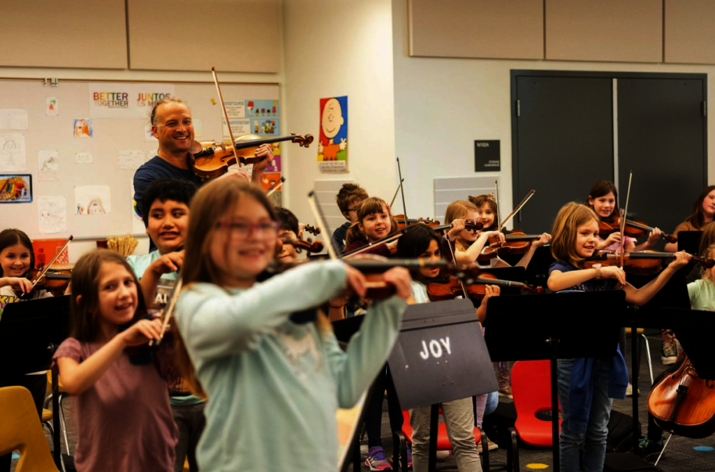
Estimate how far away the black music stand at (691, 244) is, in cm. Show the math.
Edges: (677, 242), (700, 242)
Real size ≈ 14.2 cm
Apparent size = 700 - 677 = 23 px
Focal length ≈ 830 px
Distance = focal length × real size / apparent size = 830 × 14.2 / 23 = 512.4 cm
